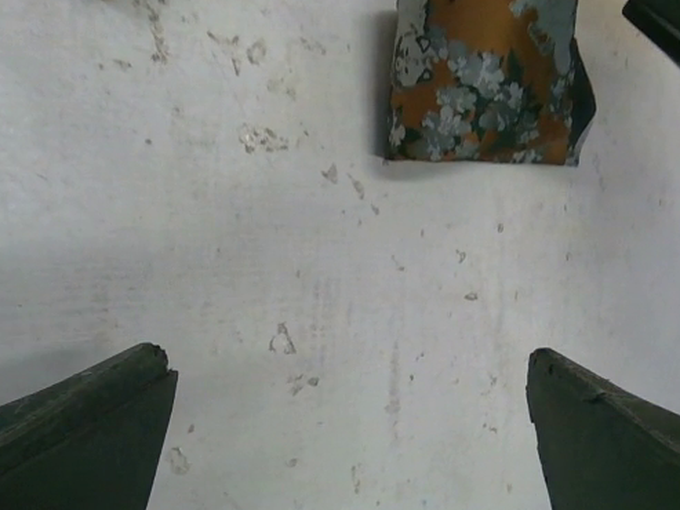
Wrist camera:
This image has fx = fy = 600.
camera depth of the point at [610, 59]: 16.1 inches
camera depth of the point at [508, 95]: 9.4 inches
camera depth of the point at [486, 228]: 12.8 inches
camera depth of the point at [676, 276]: 19.7 inches
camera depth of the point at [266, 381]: 9.3 inches
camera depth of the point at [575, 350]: 15.5 inches
